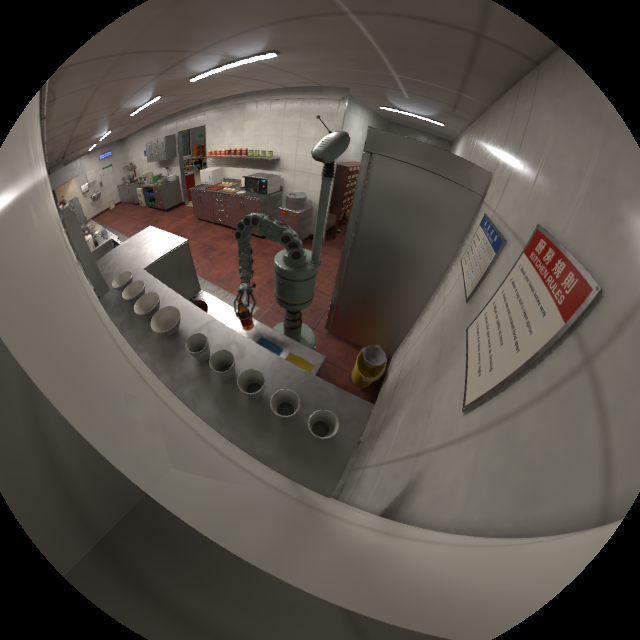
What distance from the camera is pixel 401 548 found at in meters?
0.032

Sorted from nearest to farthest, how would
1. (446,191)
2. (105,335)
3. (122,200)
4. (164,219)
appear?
1. (105,335)
2. (446,191)
3. (164,219)
4. (122,200)

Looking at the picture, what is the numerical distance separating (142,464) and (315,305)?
2.683 m

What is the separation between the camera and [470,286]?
2.599 feet

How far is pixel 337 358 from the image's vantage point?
7.305 feet

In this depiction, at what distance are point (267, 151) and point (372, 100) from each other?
2.018 m

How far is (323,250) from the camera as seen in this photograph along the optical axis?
3.579m

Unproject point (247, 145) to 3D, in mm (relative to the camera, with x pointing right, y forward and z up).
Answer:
(-1313, 2928, 3161)

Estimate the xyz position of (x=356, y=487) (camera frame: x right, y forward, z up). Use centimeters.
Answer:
(20.1, 94.7, -92.1)

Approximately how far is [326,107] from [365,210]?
2370mm

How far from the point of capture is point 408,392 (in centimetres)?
108.6

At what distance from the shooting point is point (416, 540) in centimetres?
5.6

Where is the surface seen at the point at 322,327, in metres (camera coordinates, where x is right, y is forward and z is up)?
(0.028, 2.473, -0.085)

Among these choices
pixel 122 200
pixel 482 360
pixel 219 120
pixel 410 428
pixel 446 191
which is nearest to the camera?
pixel 482 360

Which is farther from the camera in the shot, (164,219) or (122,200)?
(122,200)

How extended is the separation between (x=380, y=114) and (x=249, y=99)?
3.068m

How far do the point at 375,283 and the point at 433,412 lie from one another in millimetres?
1234

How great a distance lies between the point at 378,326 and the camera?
2.019 meters

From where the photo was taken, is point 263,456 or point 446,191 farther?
point 446,191

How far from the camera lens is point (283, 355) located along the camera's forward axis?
1.255 metres

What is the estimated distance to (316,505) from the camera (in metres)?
0.087

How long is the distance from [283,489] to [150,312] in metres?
0.771
